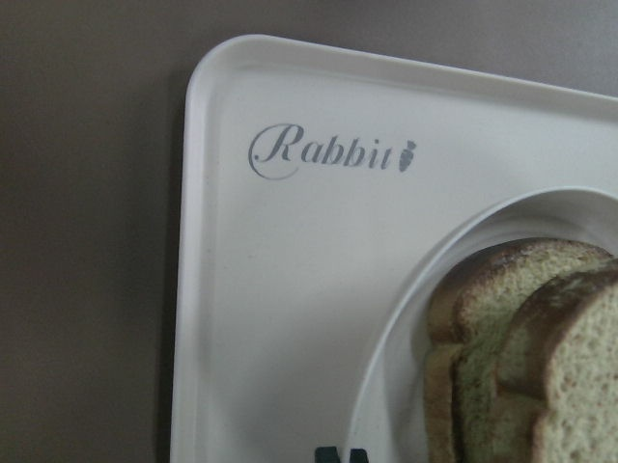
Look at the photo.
Question: Who's closer to the camera, point (383, 301) or point (92, 67)?
Answer: point (92, 67)

Question: What's the distance from my viewpoint to point (250, 194), in metres?
Answer: 0.209 m

Question: Depth-wise, point (560, 255) or point (569, 29): which comes first?
Answer: point (560, 255)

Question: How do point (221, 145) and point (543, 412) compare, which is closer to the camera?
Answer: point (543, 412)

Question: How far would I have to move to get from point (543, 412) to point (560, 255) in a straight line, in metres?
Answer: 0.063 m

Question: Measure point (383, 301) to point (221, 145), straight line. (Unit: metres)
Answer: 0.109 m

